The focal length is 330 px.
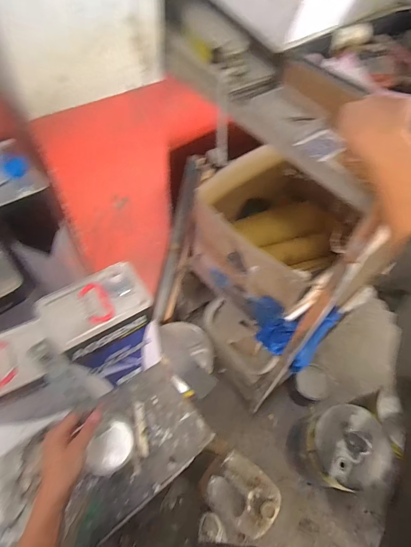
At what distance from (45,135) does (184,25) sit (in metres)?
0.322

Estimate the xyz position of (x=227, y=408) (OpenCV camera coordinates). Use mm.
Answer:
(101, 614, 1520)

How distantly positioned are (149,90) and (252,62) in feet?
0.723

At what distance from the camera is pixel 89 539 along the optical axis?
582mm

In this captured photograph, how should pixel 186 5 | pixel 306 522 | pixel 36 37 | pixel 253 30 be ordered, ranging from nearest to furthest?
1. pixel 36 37
2. pixel 253 30
3. pixel 186 5
4. pixel 306 522

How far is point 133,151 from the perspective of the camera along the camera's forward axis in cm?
76.8

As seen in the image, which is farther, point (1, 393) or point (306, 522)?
point (306, 522)

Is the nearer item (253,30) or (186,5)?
(253,30)

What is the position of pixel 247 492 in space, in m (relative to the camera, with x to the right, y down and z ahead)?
(0.129, 0.666, 1.015)

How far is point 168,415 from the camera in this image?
701mm

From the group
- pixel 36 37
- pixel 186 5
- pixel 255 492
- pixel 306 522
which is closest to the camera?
pixel 36 37

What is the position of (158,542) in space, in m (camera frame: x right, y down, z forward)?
(-0.173, 0.995, 1.237)

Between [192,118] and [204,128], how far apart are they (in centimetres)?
4.8

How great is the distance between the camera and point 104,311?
0.533 m

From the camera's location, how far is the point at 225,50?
0.559 meters

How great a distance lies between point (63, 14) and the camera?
491 millimetres

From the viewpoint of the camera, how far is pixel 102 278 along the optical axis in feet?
1.860

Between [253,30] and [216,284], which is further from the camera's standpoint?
[216,284]

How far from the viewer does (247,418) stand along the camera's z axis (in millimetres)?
1480

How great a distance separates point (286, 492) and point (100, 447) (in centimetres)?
111.1

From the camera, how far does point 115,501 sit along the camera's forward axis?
609 mm

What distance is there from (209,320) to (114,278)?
0.815 metres

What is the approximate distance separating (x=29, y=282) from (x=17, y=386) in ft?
0.705
